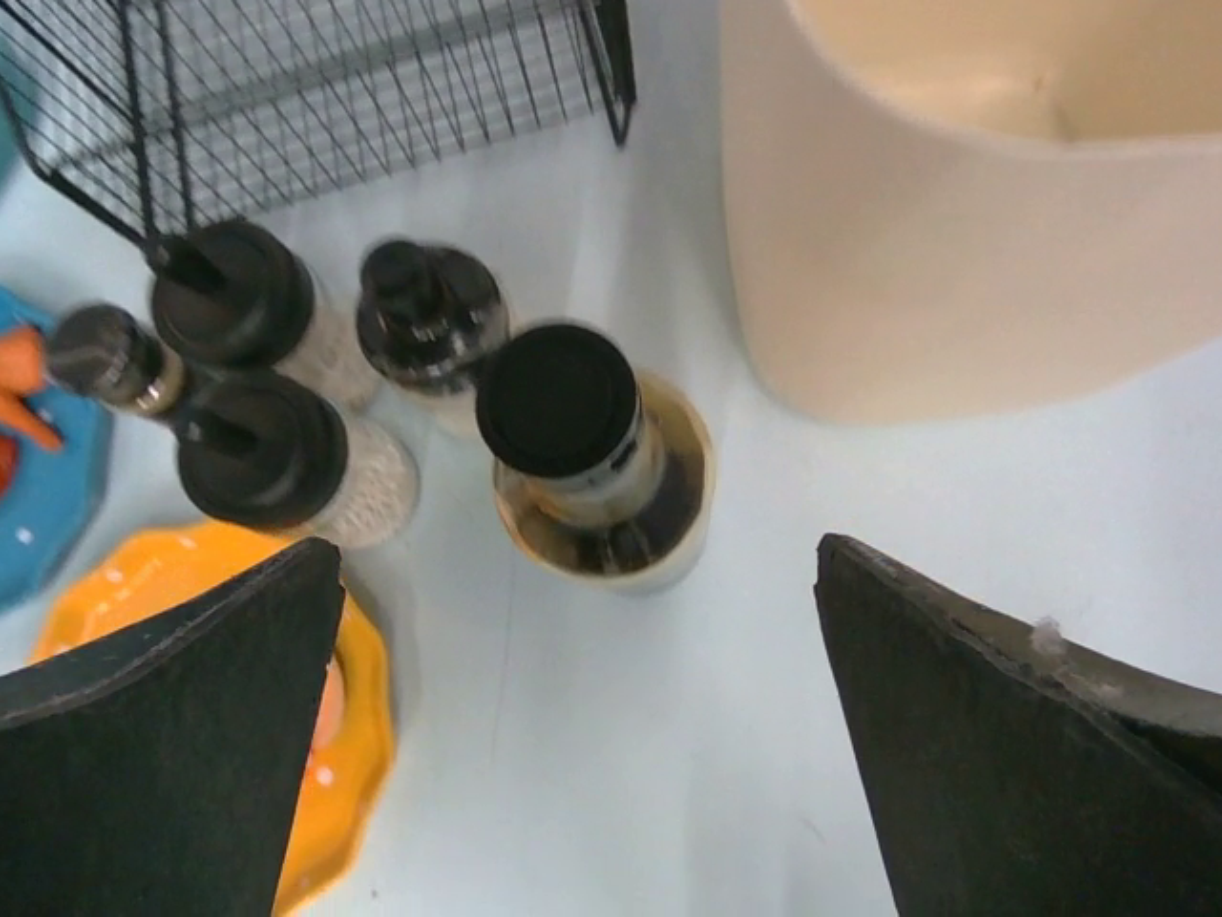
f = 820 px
<question>Please state where the bottle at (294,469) is relative to the camera as three numbers (x, y, z) in centimeters, using axes x right, y down, z forward.</question>
<answer>(-10.7, 0.3, 30.7)</answer>
<question>Give the black-lidded jar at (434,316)'s coordinates in the camera frame, in centimeters, with axes x right, y down, z forward.</question>
<answer>(-5.3, -5.3, 30.0)</answer>
